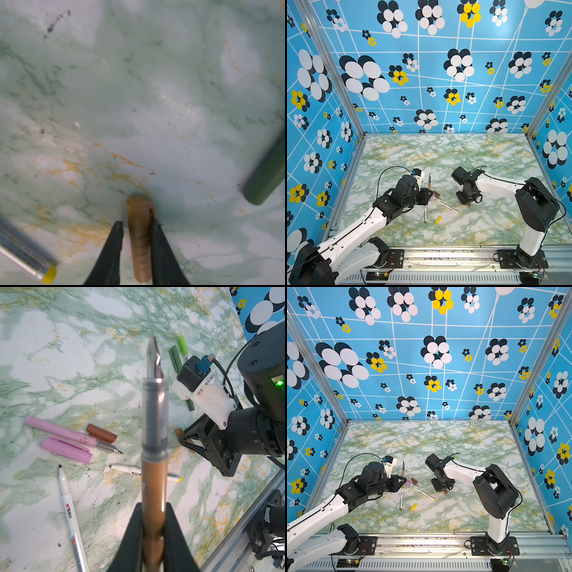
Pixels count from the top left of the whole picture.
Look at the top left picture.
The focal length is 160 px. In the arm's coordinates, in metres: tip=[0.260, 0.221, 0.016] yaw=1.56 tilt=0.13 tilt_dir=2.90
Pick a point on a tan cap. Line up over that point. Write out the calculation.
Tan cap: pixel (139, 237)
Spot straight below the gripper: (134, 229)
Offset right in the image ≈ 0.002 m
Offset up in the image ≈ -0.002 m
Image right, in the arm's axes = (cos(yaw), sin(yaw)) = (cos(1.56), sin(1.56)) = (0.011, 1.000)
Image up, in the arm's axes = (-sin(yaw), cos(yaw)) = (-1.000, 0.011)
Move = offset right × image right + offset up × image up = 0.002 × (0.011, 1.000) + (-0.002) × (-1.000, 0.011) = (0.002, 0.002) m
Target = tip + move = (0.260, 0.221) + (0.002, 0.002) = (0.262, 0.223) m
Distance to move = √(0.002² + 0.002²) = 0.003 m
Lined up to begin with (within 0.02 m)? 0.003 < 0.02, so yes
